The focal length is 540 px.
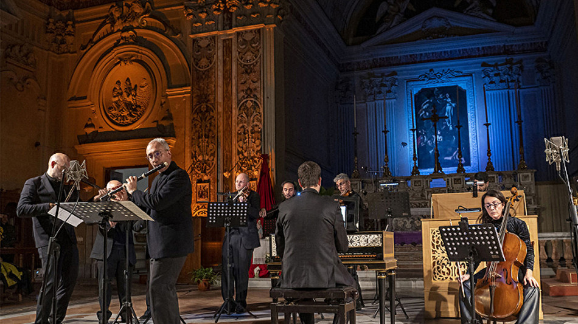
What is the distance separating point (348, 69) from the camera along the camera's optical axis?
687 inches

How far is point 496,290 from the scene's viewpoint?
15.0 feet

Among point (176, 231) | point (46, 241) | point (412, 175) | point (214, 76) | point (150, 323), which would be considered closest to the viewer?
point (176, 231)

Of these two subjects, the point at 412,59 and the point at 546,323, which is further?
the point at 412,59

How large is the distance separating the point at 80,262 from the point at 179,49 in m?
5.68

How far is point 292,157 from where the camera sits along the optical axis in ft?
42.0

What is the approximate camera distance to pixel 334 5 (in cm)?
1645

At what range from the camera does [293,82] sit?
13344 mm

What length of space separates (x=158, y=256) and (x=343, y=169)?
13.0 meters

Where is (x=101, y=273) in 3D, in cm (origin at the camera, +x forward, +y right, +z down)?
(584, -202, 120)

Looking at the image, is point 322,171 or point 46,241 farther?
point 322,171

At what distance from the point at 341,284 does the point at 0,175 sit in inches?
419

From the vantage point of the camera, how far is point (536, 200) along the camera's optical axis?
43.4 ft

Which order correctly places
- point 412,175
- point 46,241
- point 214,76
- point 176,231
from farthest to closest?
point 412,175, point 214,76, point 46,241, point 176,231

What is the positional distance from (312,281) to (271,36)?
343 inches

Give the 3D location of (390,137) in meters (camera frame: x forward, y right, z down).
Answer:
(16.64, 3.12, -0.75)

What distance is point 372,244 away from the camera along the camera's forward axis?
5.29m

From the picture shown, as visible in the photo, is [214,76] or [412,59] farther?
[412,59]

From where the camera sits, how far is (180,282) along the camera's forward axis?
38.4 feet

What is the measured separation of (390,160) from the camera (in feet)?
54.1

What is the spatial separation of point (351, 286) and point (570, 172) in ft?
38.3

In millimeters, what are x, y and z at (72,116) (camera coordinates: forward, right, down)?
(13805, -5542, -1166)

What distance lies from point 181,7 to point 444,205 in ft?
29.1
